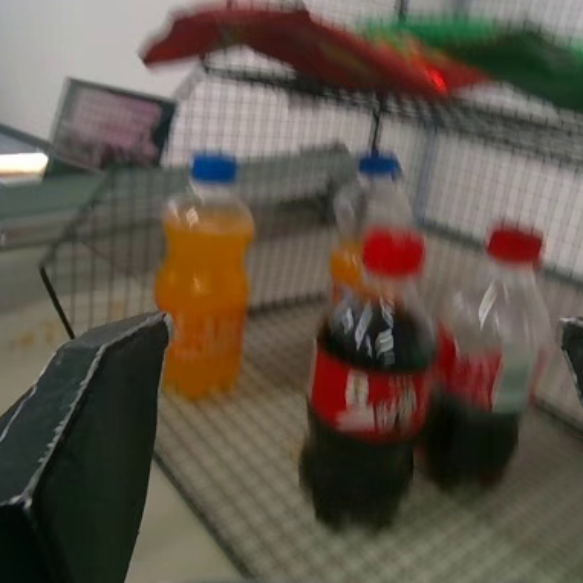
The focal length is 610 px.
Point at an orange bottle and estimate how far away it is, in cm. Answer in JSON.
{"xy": [202, 282], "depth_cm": 36.6}
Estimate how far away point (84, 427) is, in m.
0.068
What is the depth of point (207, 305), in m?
0.369
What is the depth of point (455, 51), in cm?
23.8
